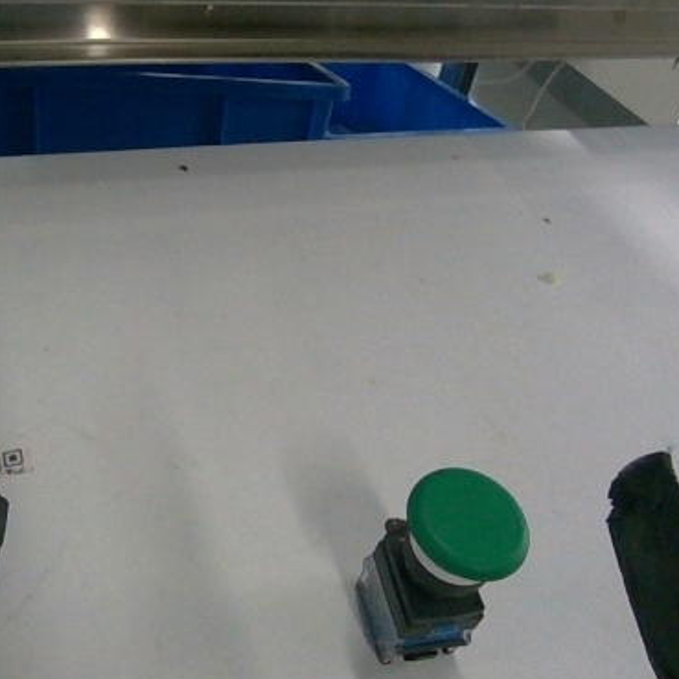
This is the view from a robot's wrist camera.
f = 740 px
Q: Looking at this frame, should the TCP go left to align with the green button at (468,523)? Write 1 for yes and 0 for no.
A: 0
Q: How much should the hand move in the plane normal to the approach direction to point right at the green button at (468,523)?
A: Move 0.059m right and 0.090m down.
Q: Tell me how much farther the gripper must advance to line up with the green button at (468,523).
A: 0.082m more.
